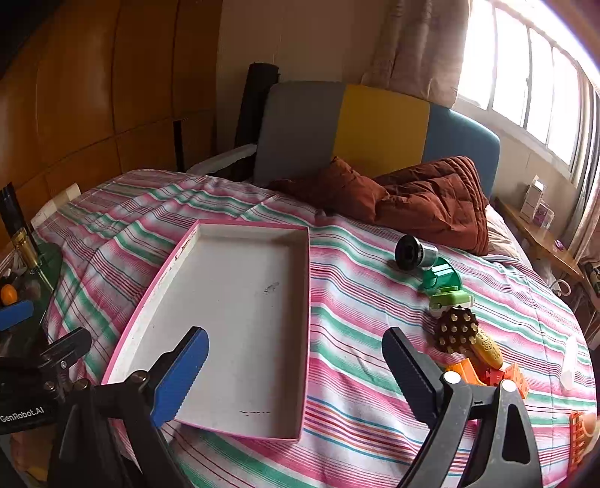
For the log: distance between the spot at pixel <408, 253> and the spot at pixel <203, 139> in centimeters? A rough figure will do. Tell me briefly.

141 centimetres

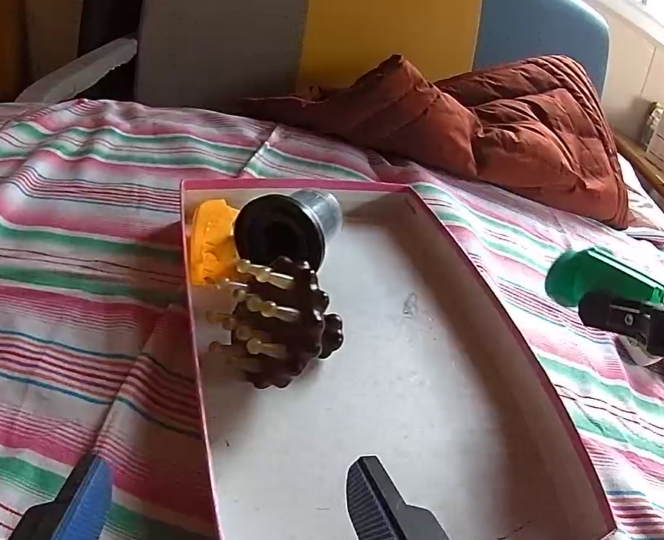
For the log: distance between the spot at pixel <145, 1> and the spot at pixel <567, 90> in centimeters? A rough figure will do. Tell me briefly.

88 centimetres

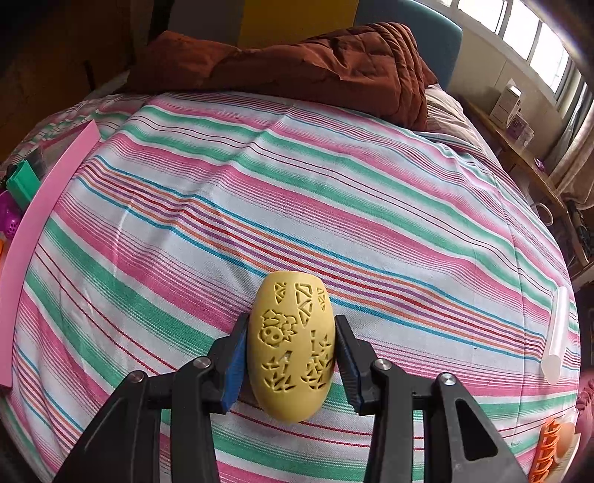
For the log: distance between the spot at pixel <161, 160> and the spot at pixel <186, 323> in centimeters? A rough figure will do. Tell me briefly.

15 centimetres

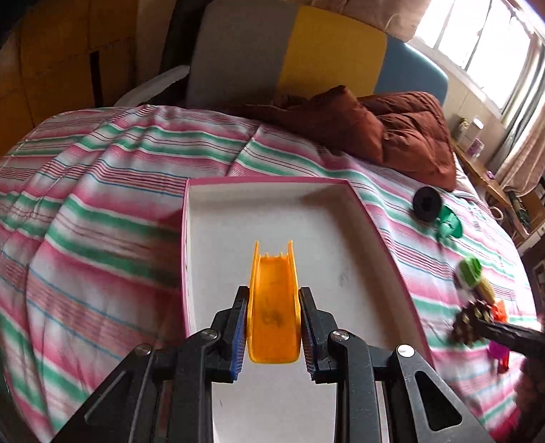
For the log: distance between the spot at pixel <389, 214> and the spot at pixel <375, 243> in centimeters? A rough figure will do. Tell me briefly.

10 centimetres

